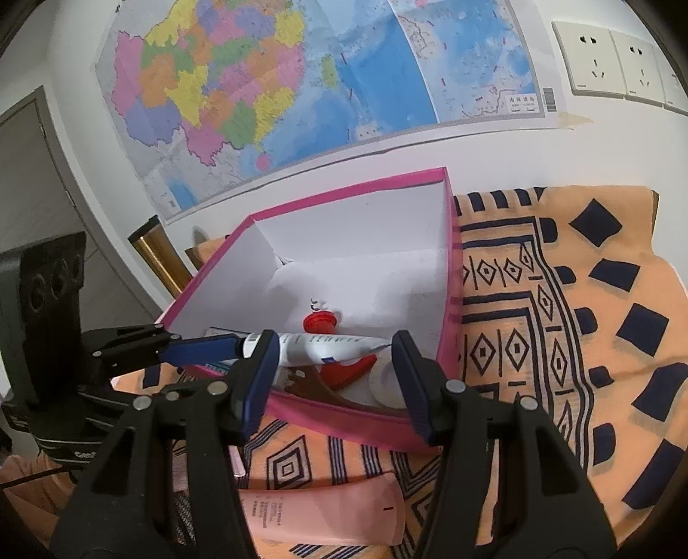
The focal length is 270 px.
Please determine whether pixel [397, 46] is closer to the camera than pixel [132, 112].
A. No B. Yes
B
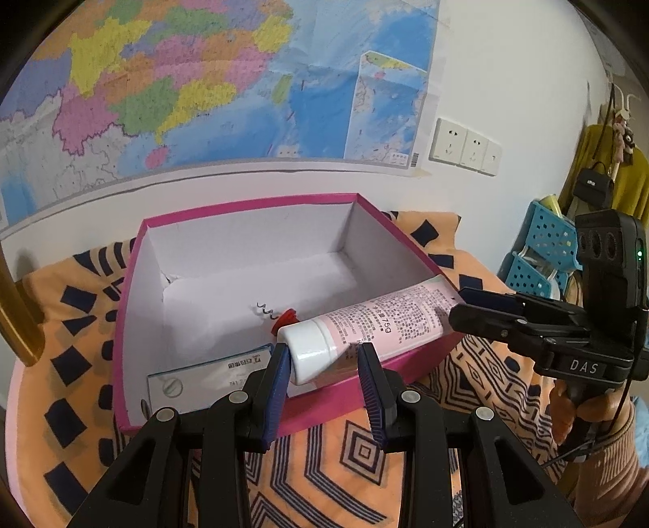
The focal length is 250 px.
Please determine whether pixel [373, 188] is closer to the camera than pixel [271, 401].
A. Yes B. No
B
